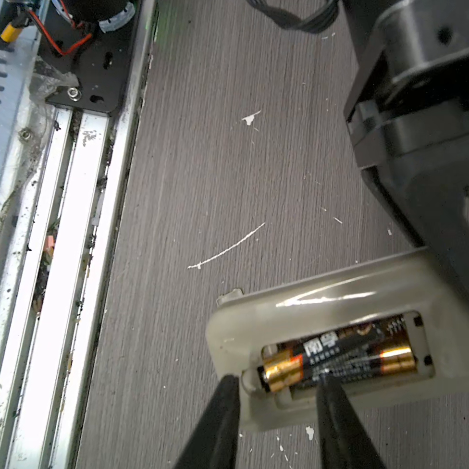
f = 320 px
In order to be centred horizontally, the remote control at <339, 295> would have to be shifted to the left.
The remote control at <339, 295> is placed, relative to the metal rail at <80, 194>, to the right in this shot.
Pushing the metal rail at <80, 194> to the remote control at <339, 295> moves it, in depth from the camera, closer
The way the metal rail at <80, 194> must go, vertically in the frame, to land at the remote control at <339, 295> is down.
